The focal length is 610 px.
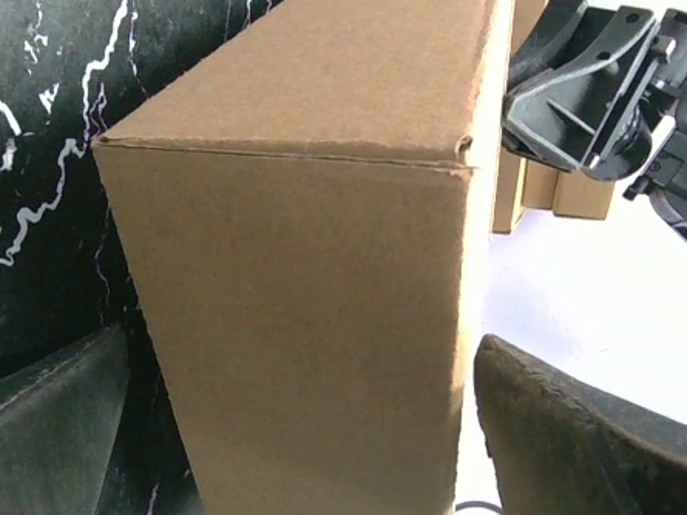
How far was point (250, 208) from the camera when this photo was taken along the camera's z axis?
96 millimetres

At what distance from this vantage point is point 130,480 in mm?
164

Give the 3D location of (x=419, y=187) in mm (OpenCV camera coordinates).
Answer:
(10, -10, 86)

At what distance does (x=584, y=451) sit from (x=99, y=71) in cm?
11.9

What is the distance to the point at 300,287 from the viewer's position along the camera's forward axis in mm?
102

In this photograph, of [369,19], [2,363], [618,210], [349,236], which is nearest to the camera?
[349,236]

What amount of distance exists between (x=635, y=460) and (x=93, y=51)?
125mm

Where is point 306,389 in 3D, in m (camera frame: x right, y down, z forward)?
(-0.007, 0.026, 0.117)

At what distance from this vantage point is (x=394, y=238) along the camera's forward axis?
92mm

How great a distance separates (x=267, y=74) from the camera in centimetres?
11.7

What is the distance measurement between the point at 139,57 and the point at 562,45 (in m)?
0.321

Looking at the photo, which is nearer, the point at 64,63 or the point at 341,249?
the point at 341,249

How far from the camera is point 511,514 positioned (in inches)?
4.69

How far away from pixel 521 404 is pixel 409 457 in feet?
0.077

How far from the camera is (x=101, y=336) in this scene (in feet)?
0.435

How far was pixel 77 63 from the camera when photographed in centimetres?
12.3

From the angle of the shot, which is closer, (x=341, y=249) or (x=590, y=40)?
(x=341, y=249)

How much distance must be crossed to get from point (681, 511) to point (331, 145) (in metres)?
0.062

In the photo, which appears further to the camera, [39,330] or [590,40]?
[590,40]

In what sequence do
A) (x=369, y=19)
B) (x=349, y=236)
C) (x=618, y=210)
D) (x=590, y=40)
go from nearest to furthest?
(x=349, y=236) < (x=369, y=19) < (x=590, y=40) < (x=618, y=210)

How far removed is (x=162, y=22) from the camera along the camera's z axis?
0.148 metres

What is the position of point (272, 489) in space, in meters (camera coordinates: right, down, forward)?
(-0.017, 0.055, 0.140)

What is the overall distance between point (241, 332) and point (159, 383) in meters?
0.071
